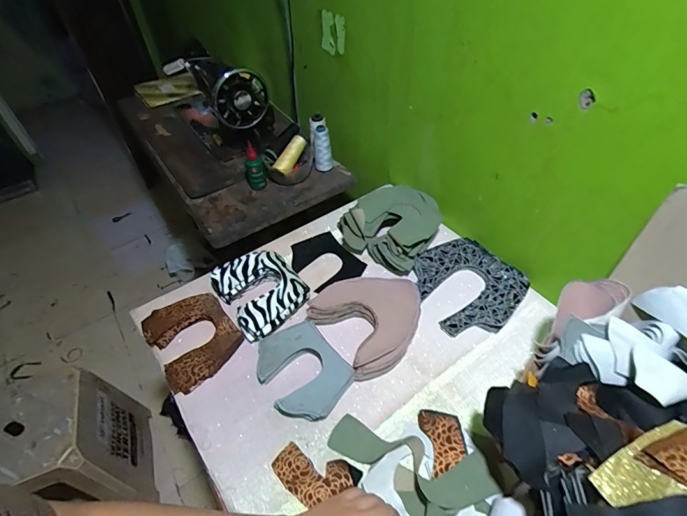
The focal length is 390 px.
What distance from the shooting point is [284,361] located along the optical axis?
2.007 feet

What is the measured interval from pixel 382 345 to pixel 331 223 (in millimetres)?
329

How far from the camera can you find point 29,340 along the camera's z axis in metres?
1.492

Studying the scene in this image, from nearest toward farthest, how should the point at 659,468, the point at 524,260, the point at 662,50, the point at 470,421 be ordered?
the point at 659,468 < the point at 662,50 < the point at 470,421 < the point at 524,260

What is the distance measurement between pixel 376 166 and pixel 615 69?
529 mm

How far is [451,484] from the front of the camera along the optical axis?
492 mm

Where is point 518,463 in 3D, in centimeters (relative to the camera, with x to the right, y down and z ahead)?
(18.7, 21.9, 41.4)

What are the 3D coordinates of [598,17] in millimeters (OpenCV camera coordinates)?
(288, -271, 438)

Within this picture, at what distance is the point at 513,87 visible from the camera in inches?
22.17

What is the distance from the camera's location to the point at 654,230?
0.465 meters

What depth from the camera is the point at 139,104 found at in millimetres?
1203

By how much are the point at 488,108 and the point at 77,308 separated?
66.43 inches

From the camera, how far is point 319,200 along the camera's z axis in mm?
931

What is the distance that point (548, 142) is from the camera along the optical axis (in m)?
0.556

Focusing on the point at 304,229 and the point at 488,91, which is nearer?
the point at 488,91

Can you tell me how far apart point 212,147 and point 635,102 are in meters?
0.893

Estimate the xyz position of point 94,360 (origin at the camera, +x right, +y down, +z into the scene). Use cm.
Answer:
(-92.6, 38.1, 144.1)

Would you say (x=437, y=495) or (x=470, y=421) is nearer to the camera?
(x=437, y=495)

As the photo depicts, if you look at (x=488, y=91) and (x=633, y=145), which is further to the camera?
(x=488, y=91)

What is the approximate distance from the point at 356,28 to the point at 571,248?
599 millimetres

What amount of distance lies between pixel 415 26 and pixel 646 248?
0.489m

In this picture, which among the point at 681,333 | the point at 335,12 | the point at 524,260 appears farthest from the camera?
the point at 335,12

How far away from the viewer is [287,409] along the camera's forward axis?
556 millimetres
